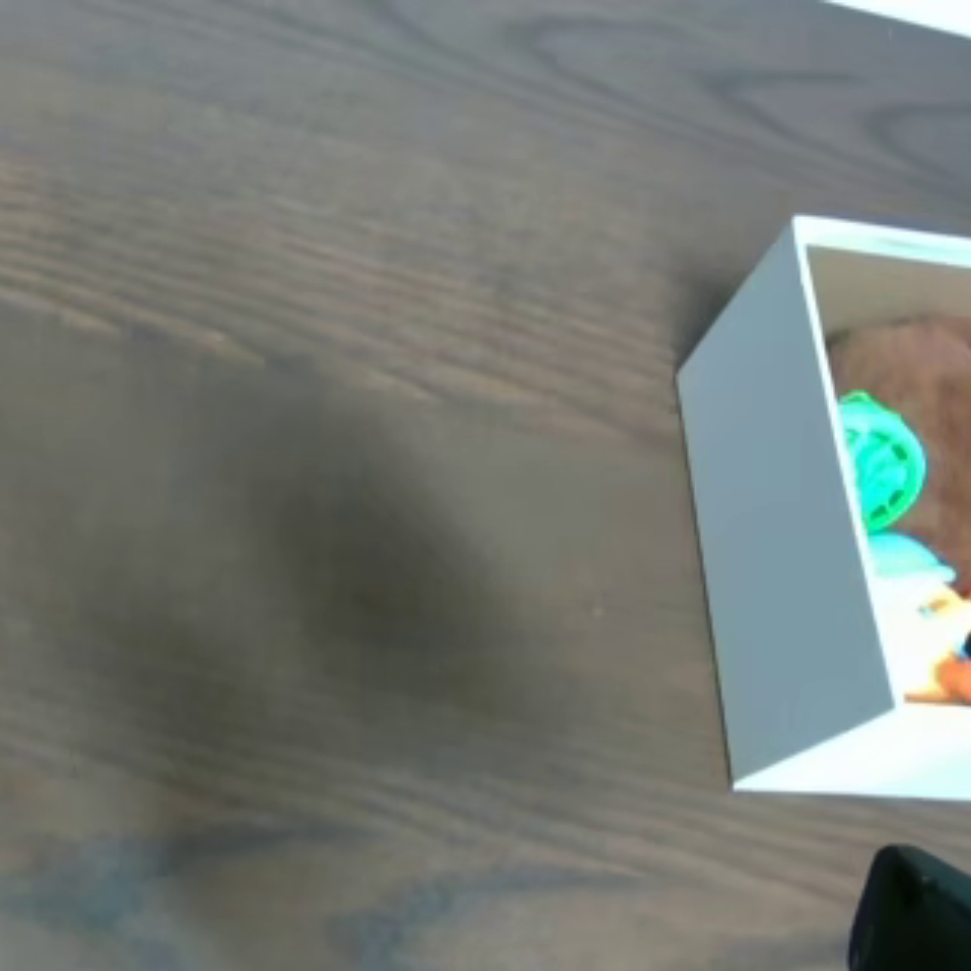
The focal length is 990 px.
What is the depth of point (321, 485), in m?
0.395
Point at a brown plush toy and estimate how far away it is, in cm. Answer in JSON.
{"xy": [942, 369], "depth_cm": 35.8}
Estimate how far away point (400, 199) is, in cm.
46.8
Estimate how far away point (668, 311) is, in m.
0.463
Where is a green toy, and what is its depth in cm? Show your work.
Location: (881, 442)
Endpoints: (871, 401), (902, 515)
Apparent size = sqrt((902 - 871)**2 + (515 - 401)**2) = 118 px
True size ~ 4.3 cm
Depth = focal length * true size / apparent size = 990 * 4.3 / 118 = 36.1 cm
